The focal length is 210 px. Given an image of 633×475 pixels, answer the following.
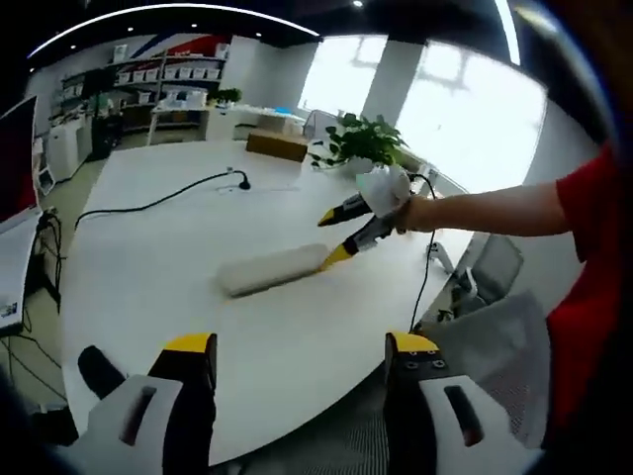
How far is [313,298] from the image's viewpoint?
374mm

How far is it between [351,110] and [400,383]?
148.01 inches

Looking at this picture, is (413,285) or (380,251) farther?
(380,251)

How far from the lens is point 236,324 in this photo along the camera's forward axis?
0.290 m

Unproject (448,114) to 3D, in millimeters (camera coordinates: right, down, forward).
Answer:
(1688, -1522, 1779)

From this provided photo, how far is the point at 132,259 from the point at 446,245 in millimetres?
1047

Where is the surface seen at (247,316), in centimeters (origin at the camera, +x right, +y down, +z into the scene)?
(-9.8, 12.1, 30.7)

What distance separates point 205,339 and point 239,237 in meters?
0.371

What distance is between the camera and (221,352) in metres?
0.245

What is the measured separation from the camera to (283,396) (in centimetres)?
22.1

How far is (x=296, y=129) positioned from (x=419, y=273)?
3.229 meters

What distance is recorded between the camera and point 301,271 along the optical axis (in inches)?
15.83

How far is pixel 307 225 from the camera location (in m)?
0.563

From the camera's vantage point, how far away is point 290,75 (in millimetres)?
3990

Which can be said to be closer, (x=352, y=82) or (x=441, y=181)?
(x=441, y=181)

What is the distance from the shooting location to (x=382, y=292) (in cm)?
43.5

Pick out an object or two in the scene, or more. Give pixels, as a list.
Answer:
- large windows [465, 129]

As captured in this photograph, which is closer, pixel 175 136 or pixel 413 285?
pixel 413 285
